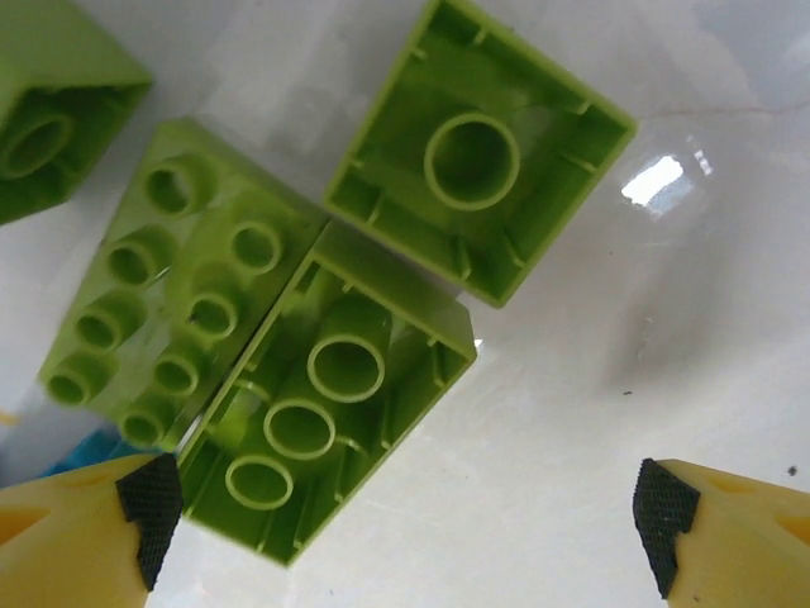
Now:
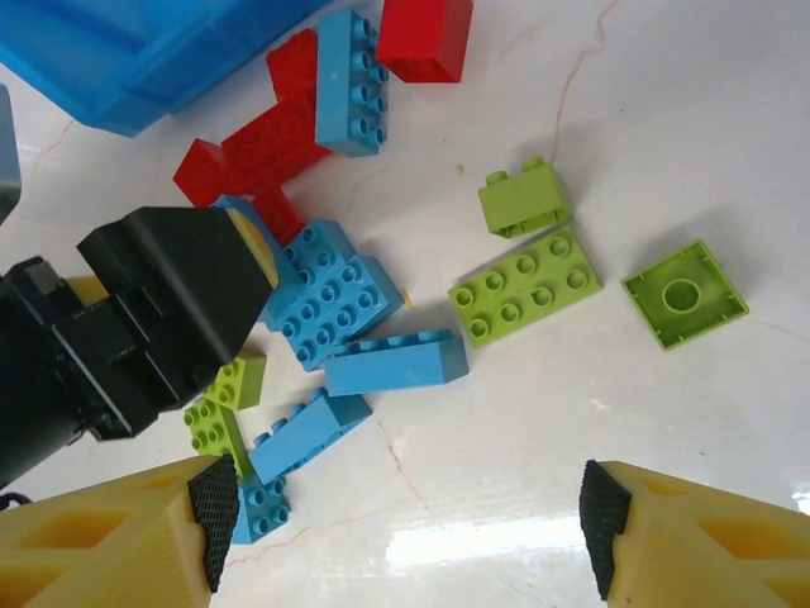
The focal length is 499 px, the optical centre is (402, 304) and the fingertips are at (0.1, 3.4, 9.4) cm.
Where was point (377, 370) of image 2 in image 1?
out of view
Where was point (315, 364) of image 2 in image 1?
out of view
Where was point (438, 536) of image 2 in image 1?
out of view
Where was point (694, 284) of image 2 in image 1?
[489, 120]
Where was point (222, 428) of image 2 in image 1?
out of view
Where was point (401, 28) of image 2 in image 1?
out of view
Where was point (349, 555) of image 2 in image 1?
out of view
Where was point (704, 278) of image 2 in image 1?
[496, 91]
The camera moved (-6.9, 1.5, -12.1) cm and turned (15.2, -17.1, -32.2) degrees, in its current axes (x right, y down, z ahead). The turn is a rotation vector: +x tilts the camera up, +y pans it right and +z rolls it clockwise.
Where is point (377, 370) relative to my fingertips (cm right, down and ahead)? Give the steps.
In image 1: out of view, so can't triangulate
Depth ≈ 23.4 cm
Right of the camera = (x − centre x) × depth ÷ focal length = (377 − 402) × 23.4 ÷ 499 = -1.2 cm
Down from the camera = (y − centre y) × depth ÷ focal length = (370 − 304) × 23.4 ÷ 499 = 3.1 cm
Offset = (right, down, depth) − fingertips = (-1.2, 3.1, 23.4) − (0.1, 3.4, 9.4) = (-1.3, -0.3, 14.0) cm
Between the fingers? no
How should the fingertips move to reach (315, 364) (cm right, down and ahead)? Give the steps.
In image 1: out of view, so can't triangulate
Depth ≈ 26.5 cm
Right of the camera = (x − centre x) × depth ÷ focal length = (315 − 402) × 26.5 ÷ 499 = -4.6 cm
Down from the camera = (y − centre y) × depth ÷ focal length = (364 − 304) × 26.5 ÷ 499 = 3.2 cm
Offset = (right, down, depth) − fingertips = (-4.6, 3.2, 26.5) − (0.1, 3.4, 9.4) = (-4.7, -0.2, 17.1) cm
Between the fingers? no
